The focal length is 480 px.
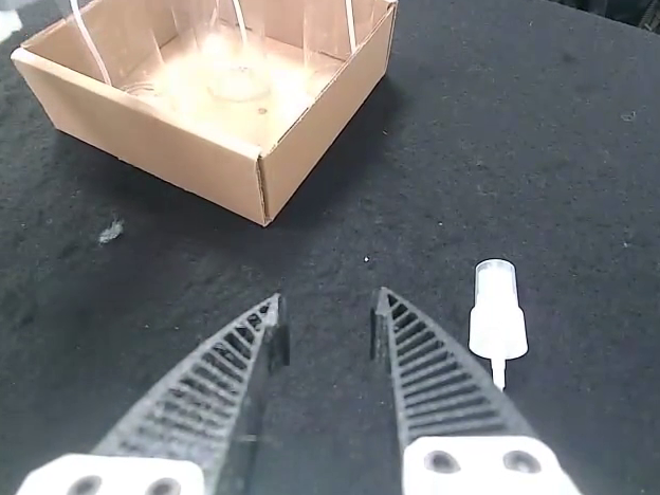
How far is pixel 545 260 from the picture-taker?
0.241 meters

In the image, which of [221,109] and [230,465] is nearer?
[230,465]

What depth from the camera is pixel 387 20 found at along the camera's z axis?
0.279m

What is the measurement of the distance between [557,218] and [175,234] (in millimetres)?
201

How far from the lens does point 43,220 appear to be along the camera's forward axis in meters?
0.249

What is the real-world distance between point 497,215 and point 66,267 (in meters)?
0.221

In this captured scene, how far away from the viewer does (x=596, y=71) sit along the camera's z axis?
0.325 m

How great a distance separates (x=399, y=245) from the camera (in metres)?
0.245

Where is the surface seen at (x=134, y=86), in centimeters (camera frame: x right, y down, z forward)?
(-12.6, -10.4, 30.8)

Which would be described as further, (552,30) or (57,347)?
(552,30)

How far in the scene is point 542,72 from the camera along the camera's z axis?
0.324 m

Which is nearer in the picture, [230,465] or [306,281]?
[230,465]

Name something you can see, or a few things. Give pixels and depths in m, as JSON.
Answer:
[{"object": "cardboard box", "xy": [153, 136], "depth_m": 0.235}, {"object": "table", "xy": [565, 141], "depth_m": 0.288}]

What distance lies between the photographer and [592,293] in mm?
232

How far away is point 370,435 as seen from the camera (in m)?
0.195

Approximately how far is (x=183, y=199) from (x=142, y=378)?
0.098 metres

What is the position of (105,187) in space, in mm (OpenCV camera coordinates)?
(-123, -33, 262)

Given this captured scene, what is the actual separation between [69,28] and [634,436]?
1.118 ft
